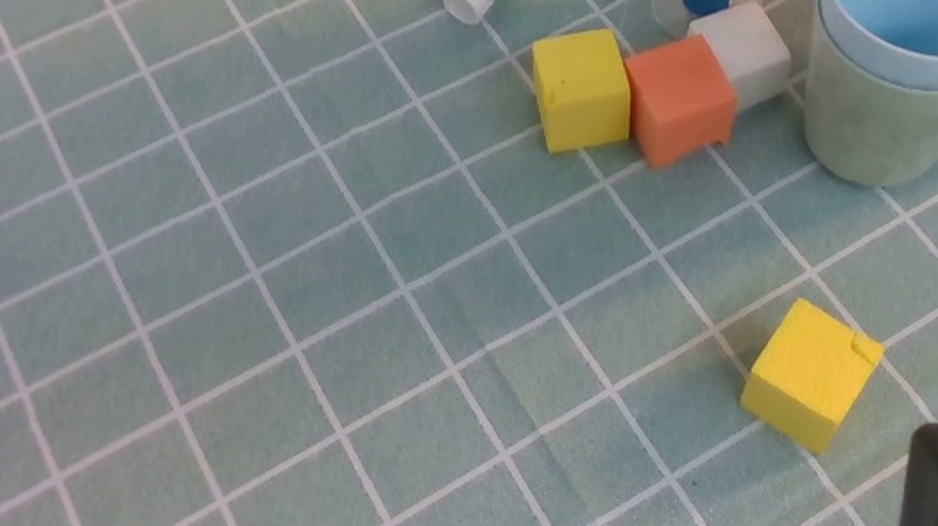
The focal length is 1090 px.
If the goal is to get the white block near x=741, y=36 nearer the photo's vertical midline, should I tap its left or right side?

Right

If one sentence says the yellow cube near x=813, y=369 is not left of centre and another says the yellow cube near x=813, y=369 is not right of centre, which sentence is correct, the first or the second?

The first

Which half of the photo, right or left, would you crop off to keep the yellow cube near x=813, y=369?

Left

